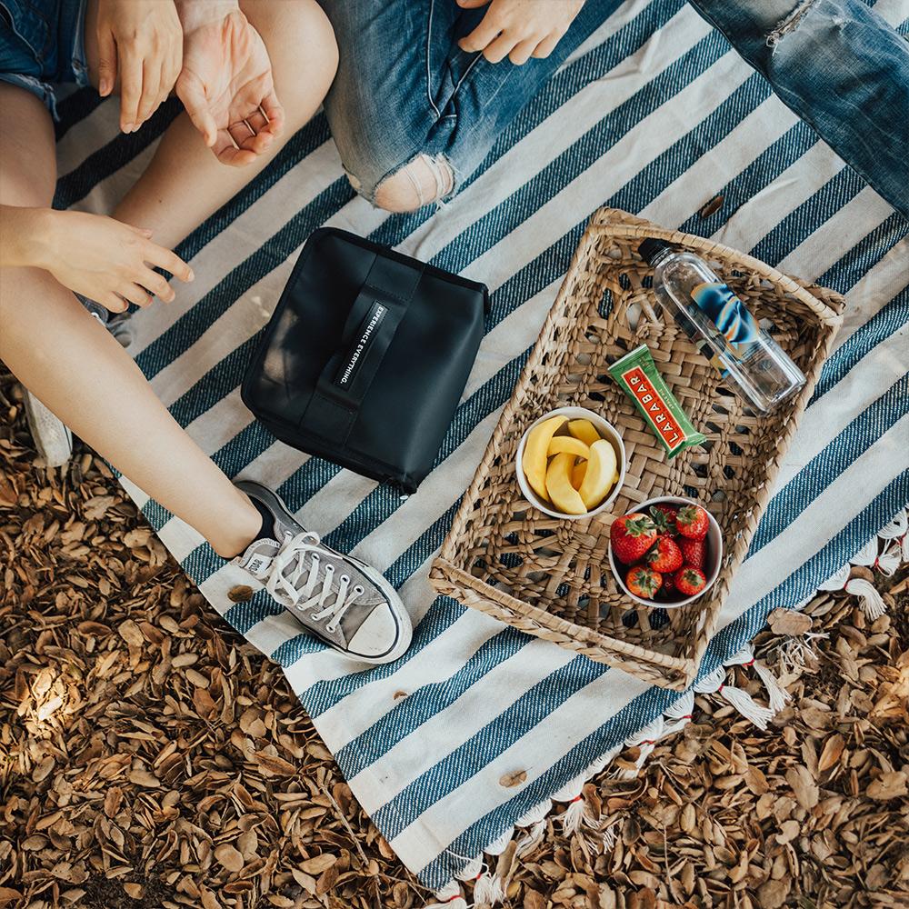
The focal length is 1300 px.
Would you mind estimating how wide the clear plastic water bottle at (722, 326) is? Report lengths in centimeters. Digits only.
6.7
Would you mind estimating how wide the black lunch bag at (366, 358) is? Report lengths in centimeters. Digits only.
24.5
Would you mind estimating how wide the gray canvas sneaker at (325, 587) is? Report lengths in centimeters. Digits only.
9.4
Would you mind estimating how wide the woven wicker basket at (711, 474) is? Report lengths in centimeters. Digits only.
30.1
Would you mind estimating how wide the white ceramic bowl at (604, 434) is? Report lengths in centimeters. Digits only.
12.0
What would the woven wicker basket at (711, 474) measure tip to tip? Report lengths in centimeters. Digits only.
47.6
